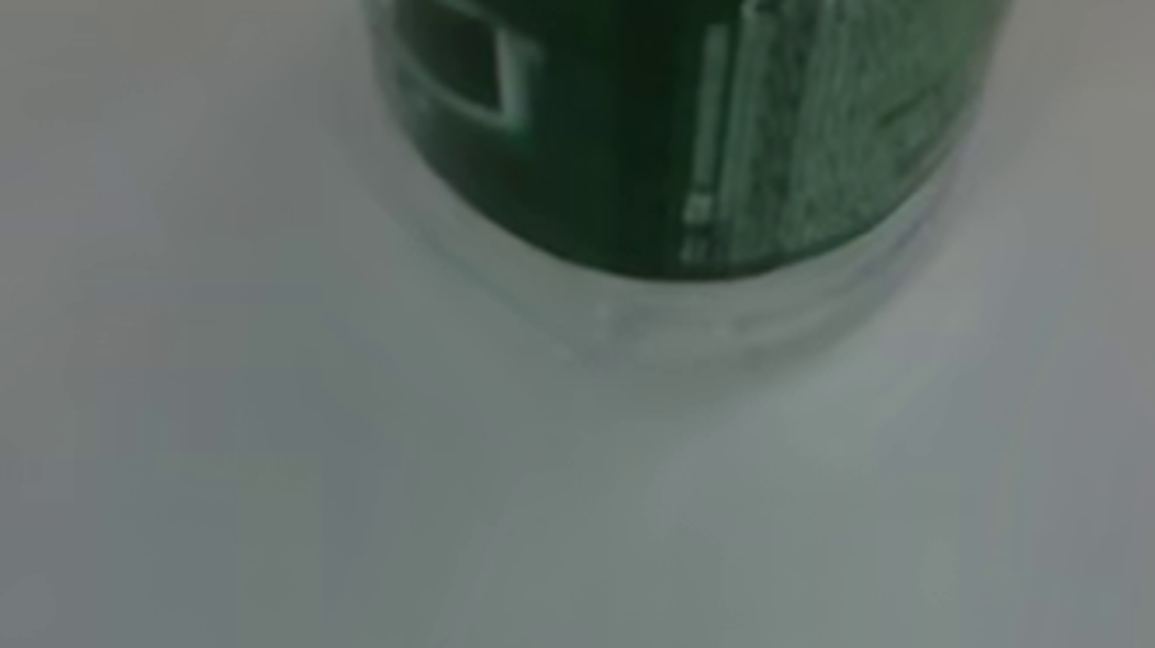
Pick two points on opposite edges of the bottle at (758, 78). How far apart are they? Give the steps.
Actual span ≈ 5.3 cm
Edges: (376, 78), (985, 78)
Apparent span = 985 − 376 = 609 px
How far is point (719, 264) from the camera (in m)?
0.189
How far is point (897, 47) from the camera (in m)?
0.161
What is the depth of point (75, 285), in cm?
22.9
